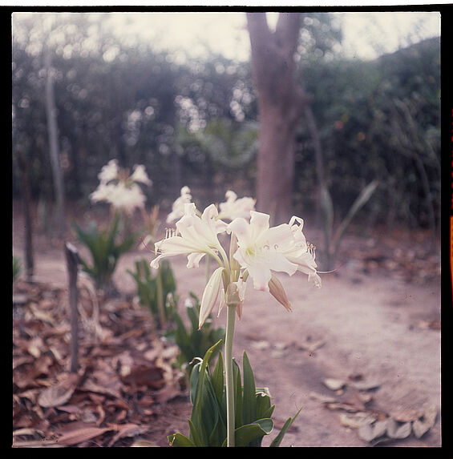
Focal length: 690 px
I need the width of the flower stalk @ (237, 263). [feet] Round it. Say it as you would aloud.
Answer:
one foot
Of the two, the wooden stake @ (72, 301) and the flower stalk @ (237, 263), which is closest to the camera?
Answer:
the flower stalk
